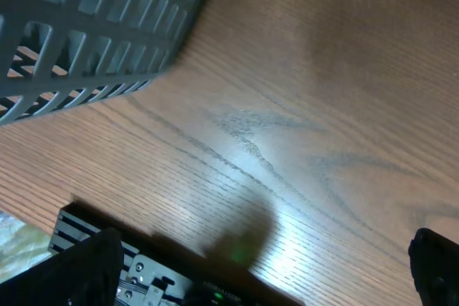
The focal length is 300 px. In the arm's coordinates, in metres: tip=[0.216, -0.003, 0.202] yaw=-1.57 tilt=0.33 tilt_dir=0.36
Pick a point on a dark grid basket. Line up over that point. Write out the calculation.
Dark grid basket: at (75, 36)
Going straight down, the gripper lands at: (285, 142)
Offset right in the image ≈ -0.105 m
Offset up in the image ≈ 0.078 m
Image right, in the arm's axes = (cos(yaw), sin(yaw)) = (cos(-1.57), sin(-1.57)) = (0.001, -1.000)
Image up, in the arm's axes = (-sin(yaw), cos(yaw)) = (1.000, 0.001)
Move = offset right × image right + offset up × image up = -0.105 × (0.001, -1.000) + 0.078 × (1.000, 0.001) = (0.078, 0.105) m
New position = tip + move = (0.216, -0.003) + (0.078, 0.105) = (0.294, 0.102) m
Length of the move = √(0.078² + 0.105²) = 0.131 m
Already lined up (within 0.02 m)? 0.131 ≥ 0.02, so no
